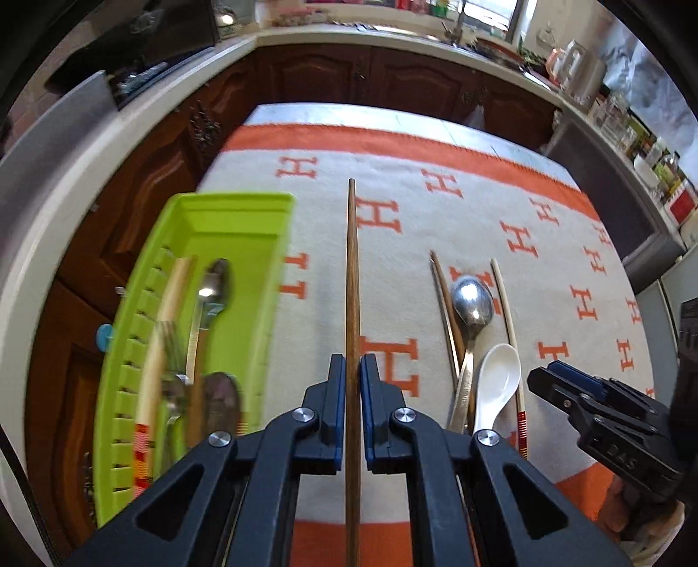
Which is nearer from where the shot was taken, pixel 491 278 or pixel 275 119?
pixel 491 278

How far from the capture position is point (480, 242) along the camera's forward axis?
0.256 m

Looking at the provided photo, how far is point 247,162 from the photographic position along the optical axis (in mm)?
289

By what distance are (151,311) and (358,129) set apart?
352mm

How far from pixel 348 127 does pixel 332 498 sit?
43.3 cm

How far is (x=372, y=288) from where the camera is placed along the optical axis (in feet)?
0.724

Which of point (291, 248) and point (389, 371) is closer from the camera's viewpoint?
point (389, 371)

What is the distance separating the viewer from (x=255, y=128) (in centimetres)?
33.0

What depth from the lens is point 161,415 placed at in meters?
0.154

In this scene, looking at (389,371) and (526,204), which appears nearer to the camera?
(389,371)

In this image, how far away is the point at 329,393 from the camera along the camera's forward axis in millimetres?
91

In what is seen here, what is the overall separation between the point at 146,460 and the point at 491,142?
64.7 centimetres

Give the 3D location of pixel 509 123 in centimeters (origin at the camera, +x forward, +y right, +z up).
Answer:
(71.2, 60.8, 64.6)

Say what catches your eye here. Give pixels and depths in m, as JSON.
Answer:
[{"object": "green tray", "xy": [244, 218], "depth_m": 0.218}, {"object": "dark brown chopstick", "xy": [351, 262], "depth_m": 0.149}]

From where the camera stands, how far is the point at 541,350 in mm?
205

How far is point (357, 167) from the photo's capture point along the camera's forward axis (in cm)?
29.4

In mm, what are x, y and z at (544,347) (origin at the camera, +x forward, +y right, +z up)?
(206, 191, -50)

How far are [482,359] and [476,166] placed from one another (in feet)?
0.935
